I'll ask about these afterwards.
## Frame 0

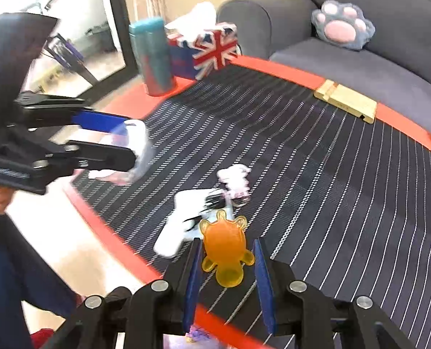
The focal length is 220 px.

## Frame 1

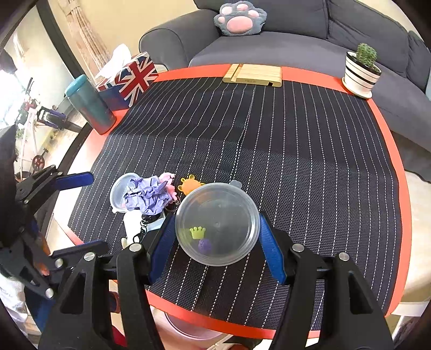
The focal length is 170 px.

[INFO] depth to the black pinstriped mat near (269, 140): 0.229 m
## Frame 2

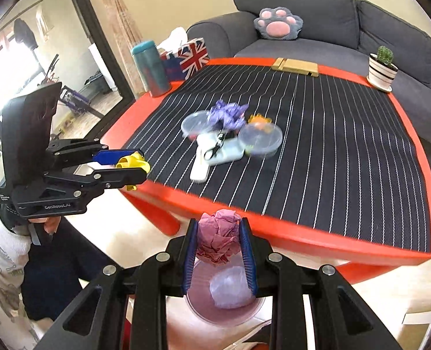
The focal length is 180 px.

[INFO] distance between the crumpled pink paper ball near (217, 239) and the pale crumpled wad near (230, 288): 0.521 m
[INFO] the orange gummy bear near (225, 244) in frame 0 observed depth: 0.114 m
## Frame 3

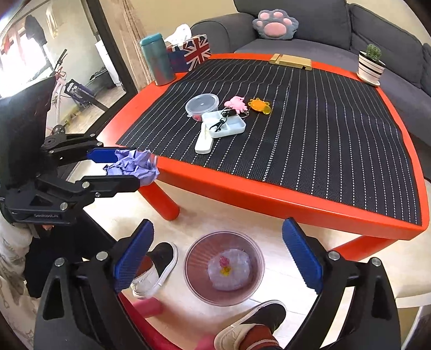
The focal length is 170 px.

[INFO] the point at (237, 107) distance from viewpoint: 0.278 m
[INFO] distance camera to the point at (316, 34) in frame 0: 0.775 m
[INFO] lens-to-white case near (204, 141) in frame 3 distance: 0.242 m
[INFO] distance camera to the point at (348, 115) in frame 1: 0.227 m
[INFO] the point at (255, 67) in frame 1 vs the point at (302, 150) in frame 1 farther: The point at (255, 67) in frame 1
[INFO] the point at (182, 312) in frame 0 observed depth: 0.063 m
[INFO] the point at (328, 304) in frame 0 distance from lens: 0.060 m
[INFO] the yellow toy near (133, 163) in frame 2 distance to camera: 0.165 m
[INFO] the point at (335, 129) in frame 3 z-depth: 0.224 m
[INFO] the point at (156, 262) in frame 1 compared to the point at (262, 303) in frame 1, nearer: The point at (156, 262) in frame 1
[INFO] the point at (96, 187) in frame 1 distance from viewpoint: 0.257 m
